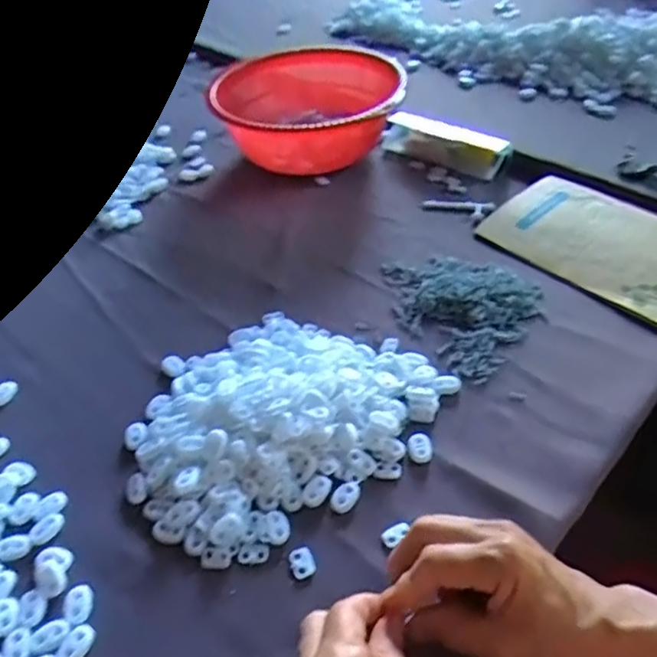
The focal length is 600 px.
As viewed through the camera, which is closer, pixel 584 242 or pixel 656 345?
pixel 656 345

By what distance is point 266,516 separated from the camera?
1.324ft

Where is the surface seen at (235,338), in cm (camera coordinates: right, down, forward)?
(-8.2, 0.9, 53.4)

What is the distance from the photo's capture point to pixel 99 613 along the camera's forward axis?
1.211 feet

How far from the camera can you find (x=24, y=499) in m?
0.426

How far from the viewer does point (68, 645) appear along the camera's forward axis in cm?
35.4

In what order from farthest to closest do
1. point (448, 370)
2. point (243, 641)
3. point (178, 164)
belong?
point (178, 164) > point (448, 370) > point (243, 641)

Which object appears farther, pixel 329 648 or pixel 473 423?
pixel 473 423

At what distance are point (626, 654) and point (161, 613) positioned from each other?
0.260m

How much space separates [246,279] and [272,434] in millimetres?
228

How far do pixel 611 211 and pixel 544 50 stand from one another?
38.5cm

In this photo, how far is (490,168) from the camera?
29.27 inches

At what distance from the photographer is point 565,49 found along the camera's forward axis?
2.886 ft

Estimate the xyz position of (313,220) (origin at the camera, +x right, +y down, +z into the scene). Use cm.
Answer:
(-1.7, -12.0, 67.4)

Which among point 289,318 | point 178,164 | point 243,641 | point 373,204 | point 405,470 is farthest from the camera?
point 178,164

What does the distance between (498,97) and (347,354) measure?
0.590m

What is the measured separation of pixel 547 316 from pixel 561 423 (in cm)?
12.2

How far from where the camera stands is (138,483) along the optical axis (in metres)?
0.427

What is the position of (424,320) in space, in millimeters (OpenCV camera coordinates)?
(86, -7, 541)

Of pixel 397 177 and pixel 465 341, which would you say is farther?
pixel 397 177

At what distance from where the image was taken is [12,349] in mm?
544

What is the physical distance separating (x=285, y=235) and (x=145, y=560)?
37.5 cm

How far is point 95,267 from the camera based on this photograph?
0.631m
